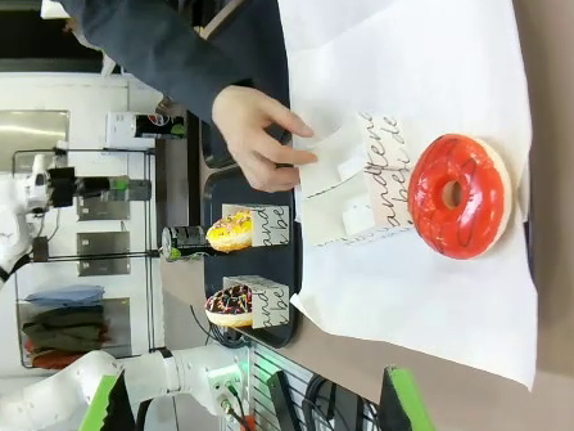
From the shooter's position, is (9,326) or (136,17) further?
(9,326)

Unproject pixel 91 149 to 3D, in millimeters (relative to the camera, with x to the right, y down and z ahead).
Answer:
(-1770, -625, 3976)

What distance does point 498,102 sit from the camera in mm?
312

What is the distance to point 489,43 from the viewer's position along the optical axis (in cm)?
31.2

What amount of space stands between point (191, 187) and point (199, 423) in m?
3.12

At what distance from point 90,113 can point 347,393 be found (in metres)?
3.95

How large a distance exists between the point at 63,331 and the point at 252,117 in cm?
411.5

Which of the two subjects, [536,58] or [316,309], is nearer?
[536,58]

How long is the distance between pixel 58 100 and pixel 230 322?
3.96 m

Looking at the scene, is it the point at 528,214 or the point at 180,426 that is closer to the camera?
the point at 528,214

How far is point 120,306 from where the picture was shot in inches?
163.52

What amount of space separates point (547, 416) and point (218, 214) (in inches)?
26.02

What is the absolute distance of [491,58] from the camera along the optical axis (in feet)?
1.03

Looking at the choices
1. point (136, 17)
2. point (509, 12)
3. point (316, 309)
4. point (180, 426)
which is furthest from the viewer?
point (180, 426)

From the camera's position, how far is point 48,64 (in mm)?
3748

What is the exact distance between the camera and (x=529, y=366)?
0.27 meters

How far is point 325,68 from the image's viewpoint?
19.05 inches

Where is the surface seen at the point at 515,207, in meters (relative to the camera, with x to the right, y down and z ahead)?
(0.164, -0.008, 0.306)

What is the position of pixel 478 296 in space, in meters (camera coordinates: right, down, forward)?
(0.149, 0.060, 0.336)

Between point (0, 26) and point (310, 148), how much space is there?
434.0 cm

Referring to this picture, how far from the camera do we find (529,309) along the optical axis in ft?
0.92

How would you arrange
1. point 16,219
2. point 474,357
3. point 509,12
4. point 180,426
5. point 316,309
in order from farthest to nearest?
point 180,426
point 16,219
point 316,309
point 474,357
point 509,12

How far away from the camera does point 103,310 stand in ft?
13.38
